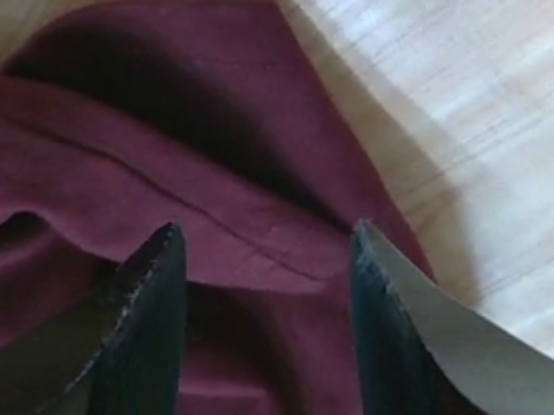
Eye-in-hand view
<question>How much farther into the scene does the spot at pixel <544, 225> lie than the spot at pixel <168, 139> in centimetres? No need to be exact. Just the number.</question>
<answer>3</answer>
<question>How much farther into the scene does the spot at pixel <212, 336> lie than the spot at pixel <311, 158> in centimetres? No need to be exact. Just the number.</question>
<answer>3</answer>
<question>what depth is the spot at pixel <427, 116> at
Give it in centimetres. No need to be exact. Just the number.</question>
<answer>18</answer>
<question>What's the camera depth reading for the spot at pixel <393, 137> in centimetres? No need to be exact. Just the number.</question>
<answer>19</answer>
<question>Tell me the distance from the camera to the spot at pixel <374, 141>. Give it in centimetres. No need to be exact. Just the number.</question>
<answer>19</answer>
